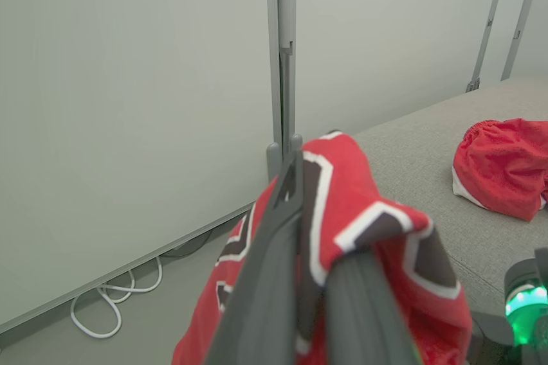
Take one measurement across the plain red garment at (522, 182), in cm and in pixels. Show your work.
True span ≈ 13.3 cm
Opposite edges: (519, 218), (528, 121)
Apparent span = sqrt((528 - 519)^2 + (218 - 121)^2) = 97 px
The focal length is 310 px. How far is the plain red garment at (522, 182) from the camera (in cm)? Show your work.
Depth = focal length * true span / apparent span = 310 * 13.3 / 97 = 42.5 cm
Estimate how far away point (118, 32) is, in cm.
52.1
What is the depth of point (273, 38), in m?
0.728
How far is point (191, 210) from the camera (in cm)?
75.5
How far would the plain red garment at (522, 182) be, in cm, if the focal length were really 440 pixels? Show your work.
Depth = focal length * true span / apparent span = 440 * 13.3 / 97 = 60.3 cm
